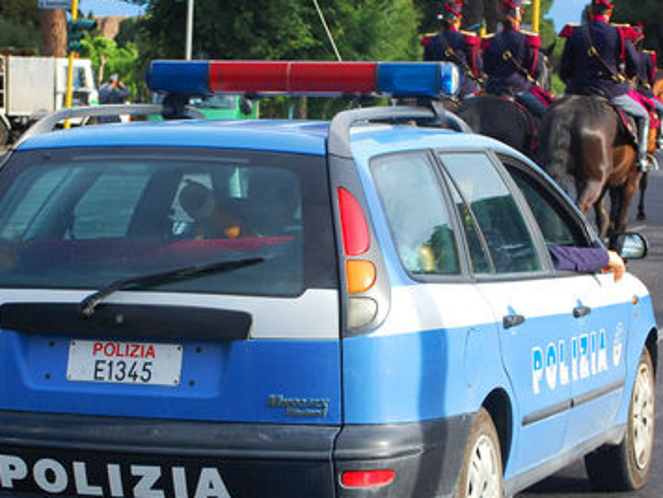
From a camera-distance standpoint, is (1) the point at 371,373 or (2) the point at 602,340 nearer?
(1) the point at 371,373

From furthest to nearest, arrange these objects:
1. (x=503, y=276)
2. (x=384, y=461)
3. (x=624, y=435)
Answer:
(x=624, y=435) → (x=503, y=276) → (x=384, y=461)

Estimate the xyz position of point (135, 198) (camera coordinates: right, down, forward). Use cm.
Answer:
(-65, -17, 655)

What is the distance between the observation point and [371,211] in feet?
19.6

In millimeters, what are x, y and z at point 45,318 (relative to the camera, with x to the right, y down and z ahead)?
(-862, 208, 5923)

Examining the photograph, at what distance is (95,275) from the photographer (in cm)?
598

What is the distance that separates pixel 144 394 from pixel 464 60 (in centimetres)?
1740

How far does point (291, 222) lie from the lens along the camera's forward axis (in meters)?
5.97

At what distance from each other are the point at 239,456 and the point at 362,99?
3.30 meters

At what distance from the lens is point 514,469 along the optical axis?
6708 mm

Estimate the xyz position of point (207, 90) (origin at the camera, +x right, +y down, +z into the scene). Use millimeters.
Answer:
(-504, -644, 8005)

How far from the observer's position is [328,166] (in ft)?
19.8

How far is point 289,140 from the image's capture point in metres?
6.16

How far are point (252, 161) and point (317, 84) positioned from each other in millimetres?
2061

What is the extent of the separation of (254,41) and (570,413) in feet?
173

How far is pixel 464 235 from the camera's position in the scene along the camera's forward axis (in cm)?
653

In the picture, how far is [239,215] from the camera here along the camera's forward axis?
6081mm

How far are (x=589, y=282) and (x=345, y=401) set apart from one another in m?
2.20

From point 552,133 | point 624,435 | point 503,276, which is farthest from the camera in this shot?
point 552,133

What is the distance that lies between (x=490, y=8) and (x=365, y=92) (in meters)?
42.2

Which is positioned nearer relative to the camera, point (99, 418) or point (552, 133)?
point (99, 418)

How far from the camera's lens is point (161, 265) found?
596 centimetres

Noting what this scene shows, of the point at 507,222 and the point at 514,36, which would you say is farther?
the point at 514,36
